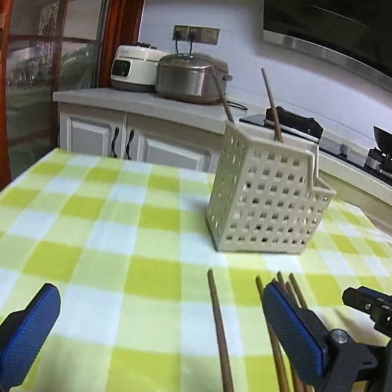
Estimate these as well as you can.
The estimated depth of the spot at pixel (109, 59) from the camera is 1237mm.
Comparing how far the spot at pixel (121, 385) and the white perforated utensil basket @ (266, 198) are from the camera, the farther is the white perforated utensil basket @ (266, 198).
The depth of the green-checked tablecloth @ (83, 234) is 280mm.
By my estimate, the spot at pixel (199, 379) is 157mm from the camera.
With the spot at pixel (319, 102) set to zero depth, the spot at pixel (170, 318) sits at -832mm.
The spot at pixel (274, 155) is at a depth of 251mm.
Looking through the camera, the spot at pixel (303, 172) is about 266mm away.
